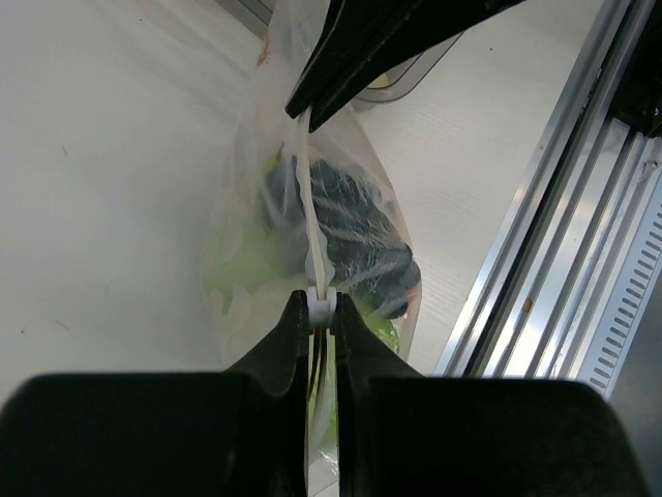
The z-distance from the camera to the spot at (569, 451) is 3.0 centimetres.
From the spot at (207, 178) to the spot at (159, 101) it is 8.6 centimetres.
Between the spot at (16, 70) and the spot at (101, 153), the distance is 10.8 centimetres.
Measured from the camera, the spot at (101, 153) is 36.4 centimetres away.
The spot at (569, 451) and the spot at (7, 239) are 43.9 centimetres apart.
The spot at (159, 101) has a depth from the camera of 37.5 centimetres.
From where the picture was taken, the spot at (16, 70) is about 36.3 centimetres away.
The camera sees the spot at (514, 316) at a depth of 38.9 centimetres.
